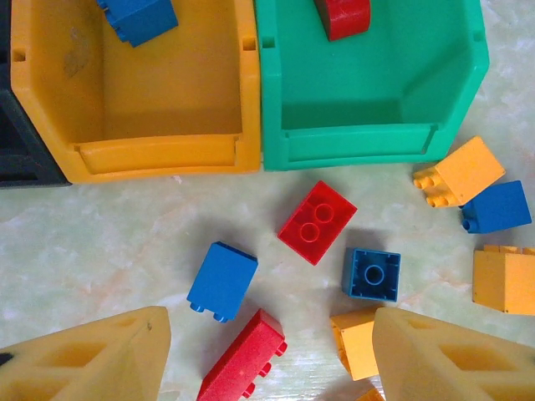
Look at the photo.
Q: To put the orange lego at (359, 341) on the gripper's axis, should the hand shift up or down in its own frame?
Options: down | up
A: down
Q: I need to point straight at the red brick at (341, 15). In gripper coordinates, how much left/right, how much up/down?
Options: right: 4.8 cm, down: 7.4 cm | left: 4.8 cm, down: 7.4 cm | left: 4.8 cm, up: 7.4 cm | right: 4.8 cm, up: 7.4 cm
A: right: 4.8 cm, up: 7.4 cm
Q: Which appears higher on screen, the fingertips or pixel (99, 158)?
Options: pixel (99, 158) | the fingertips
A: pixel (99, 158)
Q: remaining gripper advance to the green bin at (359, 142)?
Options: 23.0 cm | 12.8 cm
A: 12.8 cm
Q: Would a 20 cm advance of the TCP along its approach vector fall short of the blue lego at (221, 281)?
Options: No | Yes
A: No
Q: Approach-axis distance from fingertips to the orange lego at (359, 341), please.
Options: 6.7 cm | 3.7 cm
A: 6.7 cm
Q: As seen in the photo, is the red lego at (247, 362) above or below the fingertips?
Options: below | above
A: below
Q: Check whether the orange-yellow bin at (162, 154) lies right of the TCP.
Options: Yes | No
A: No
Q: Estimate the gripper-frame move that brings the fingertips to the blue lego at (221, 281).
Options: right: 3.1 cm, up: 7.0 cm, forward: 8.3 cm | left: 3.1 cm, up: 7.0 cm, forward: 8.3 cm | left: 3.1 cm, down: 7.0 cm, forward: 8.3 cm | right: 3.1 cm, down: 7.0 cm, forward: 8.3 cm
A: left: 3.1 cm, down: 7.0 cm, forward: 8.3 cm
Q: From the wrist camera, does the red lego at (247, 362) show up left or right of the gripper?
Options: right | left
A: left
